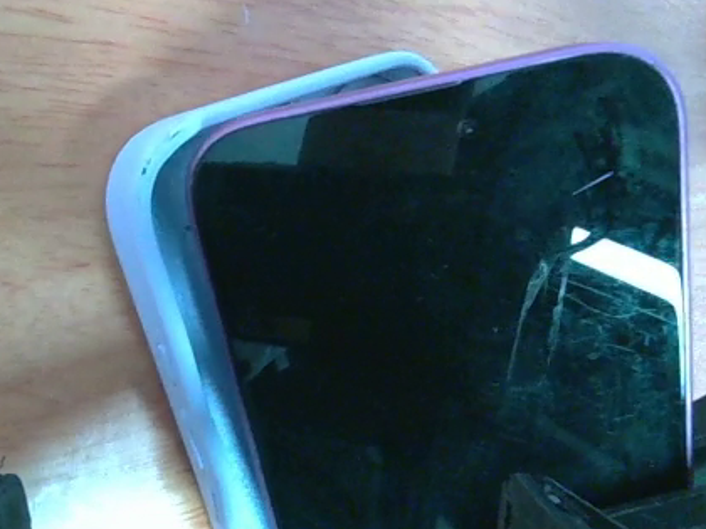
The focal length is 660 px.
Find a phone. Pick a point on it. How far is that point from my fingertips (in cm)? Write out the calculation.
Where the fingertips would meet: at (262, 513), depth ≈ 9.5 cm
Phone: at (437, 261), depth ≈ 9.5 cm
Ahead = object depth - fingertip depth = 9.5 - 9.5 = 0.0 cm
Right of the fingertips ≈ 2.5 cm
Down from the fingertips ≈ -3.7 cm
Distance = √(ahead² + right² + down²) = √(0.0² + 2.5² + (-3.7)²) = 4.5 cm
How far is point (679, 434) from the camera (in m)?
0.104
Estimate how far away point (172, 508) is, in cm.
11.6
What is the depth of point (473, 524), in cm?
11.1
